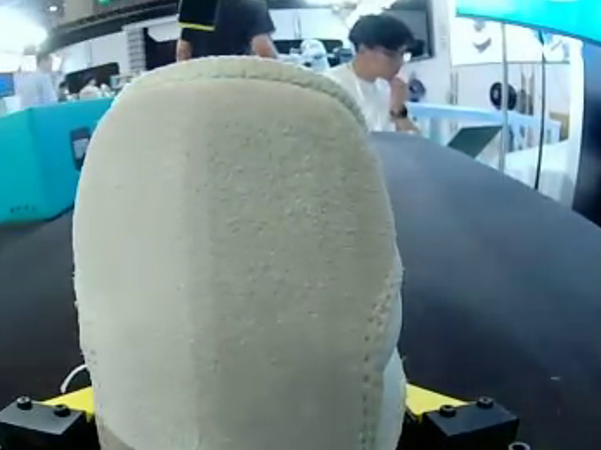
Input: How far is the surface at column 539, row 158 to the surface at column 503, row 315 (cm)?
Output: About 181.0 cm.
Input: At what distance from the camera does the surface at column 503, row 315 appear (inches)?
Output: About 7.5 in.
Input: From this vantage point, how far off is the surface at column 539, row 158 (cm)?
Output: About 156.5 cm.
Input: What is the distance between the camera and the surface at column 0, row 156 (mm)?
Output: About 328 mm.
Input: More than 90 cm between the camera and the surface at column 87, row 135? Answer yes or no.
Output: No.
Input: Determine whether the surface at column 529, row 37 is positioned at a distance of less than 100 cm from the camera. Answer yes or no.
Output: No.
